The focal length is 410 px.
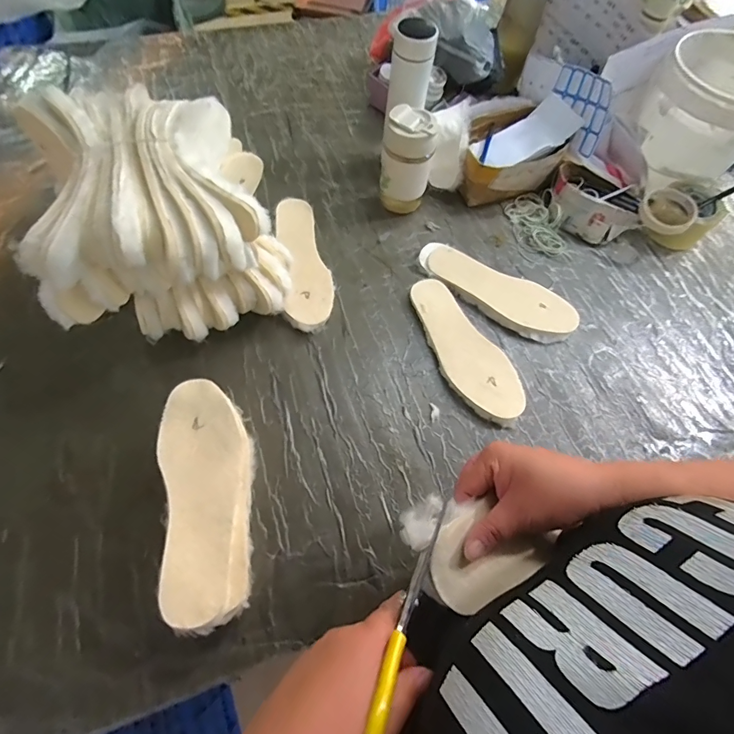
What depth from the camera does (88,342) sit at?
578 millimetres

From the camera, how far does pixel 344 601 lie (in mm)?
463

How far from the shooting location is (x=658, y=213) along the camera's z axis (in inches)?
28.32

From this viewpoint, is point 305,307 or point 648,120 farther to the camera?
point 648,120

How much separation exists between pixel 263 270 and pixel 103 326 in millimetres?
249

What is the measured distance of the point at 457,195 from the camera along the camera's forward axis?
2.510 feet

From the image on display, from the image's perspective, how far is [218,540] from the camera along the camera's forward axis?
0.422 meters

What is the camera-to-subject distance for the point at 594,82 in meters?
0.666

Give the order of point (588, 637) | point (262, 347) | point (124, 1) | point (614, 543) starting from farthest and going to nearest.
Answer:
1. point (124, 1)
2. point (262, 347)
3. point (614, 543)
4. point (588, 637)

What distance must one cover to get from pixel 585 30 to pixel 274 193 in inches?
25.98

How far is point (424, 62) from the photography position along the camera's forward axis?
61.2cm

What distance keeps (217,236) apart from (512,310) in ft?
1.470

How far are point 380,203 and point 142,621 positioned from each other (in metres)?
0.703

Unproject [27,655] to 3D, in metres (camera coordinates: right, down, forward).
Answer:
(-0.348, 0.296, 0.419)

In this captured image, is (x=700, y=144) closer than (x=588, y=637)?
No

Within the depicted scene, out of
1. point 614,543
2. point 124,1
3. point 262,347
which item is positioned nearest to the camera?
point 614,543

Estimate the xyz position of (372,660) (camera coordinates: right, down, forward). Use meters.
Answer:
(0.003, 0.181, 0.252)

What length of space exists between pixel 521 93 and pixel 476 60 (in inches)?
4.64

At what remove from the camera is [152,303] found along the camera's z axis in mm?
513

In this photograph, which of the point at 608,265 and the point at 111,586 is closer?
the point at 111,586

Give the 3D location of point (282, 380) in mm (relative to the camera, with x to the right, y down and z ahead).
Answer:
(-122, 19, 590)

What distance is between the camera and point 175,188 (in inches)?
16.65

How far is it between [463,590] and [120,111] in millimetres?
579
